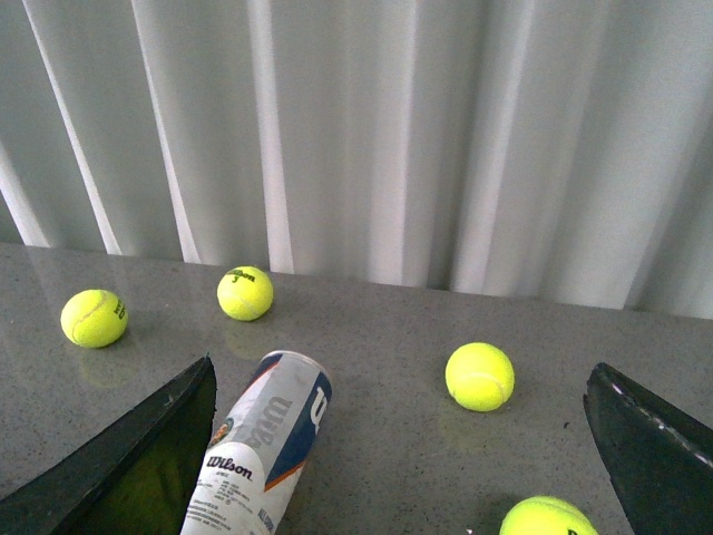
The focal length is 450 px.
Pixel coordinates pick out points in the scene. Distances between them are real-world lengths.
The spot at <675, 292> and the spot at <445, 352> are 14 inches apart.
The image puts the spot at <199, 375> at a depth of 4 inches.
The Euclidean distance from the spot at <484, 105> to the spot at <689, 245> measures 13 inches.
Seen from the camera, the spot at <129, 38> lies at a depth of 21 inches.
